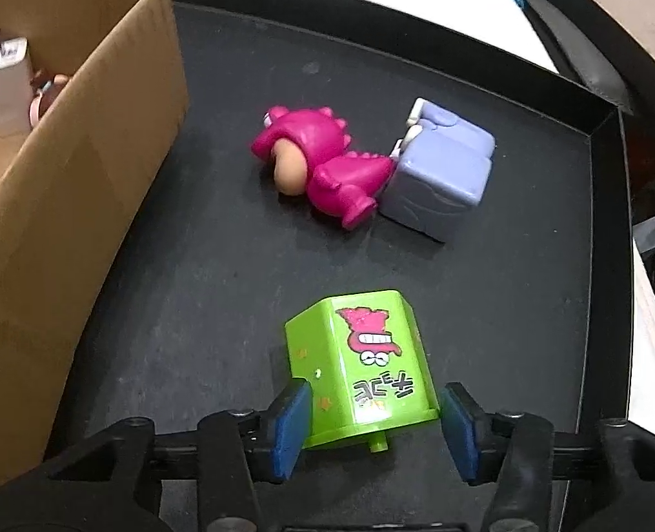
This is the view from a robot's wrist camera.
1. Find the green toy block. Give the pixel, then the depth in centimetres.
(361, 360), 14.1 cm
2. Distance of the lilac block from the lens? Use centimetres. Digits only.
20.1
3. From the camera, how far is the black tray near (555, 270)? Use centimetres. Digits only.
24.3
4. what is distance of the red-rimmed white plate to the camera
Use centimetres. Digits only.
Can't see any red-rimmed white plate
